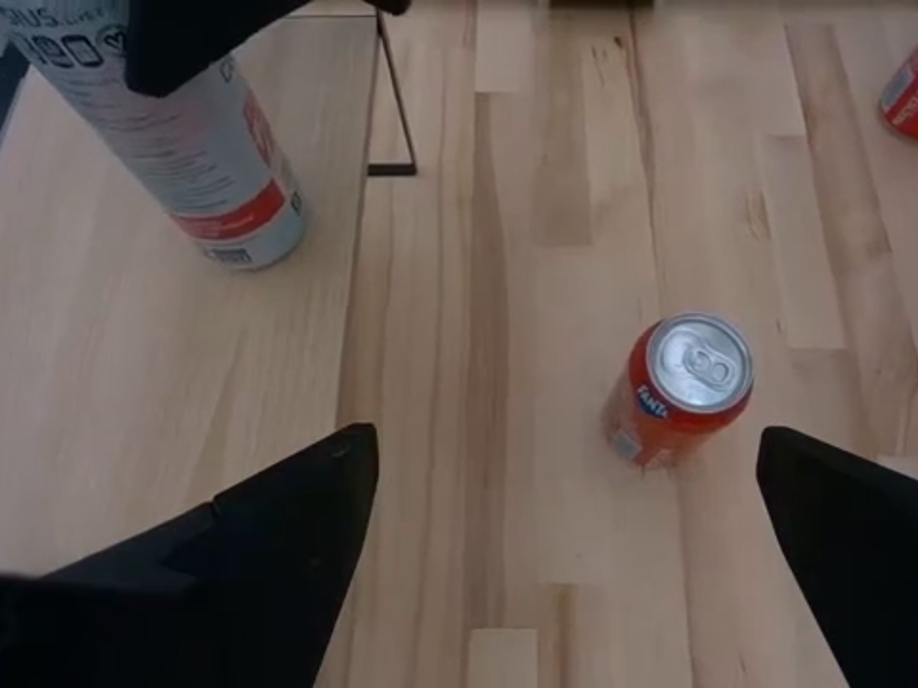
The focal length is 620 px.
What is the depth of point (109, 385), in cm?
28.4
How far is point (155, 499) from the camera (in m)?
0.265
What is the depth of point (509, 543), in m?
0.398
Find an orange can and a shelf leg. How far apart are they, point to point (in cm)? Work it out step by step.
Orange can: at (687, 390), depth ≈ 31.0 cm
Shelf leg: at (394, 169), depth ≈ 50.1 cm
Offset in the image plane ≈ 24.9 cm
Depth offset = 50.1 - 31.0 = 19.1 cm
Straight-line distance = sqrt(offset in the image plane^2 + depth offset^2) = sqrt(24.9^2 + 19.1^2) = 31.4 cm
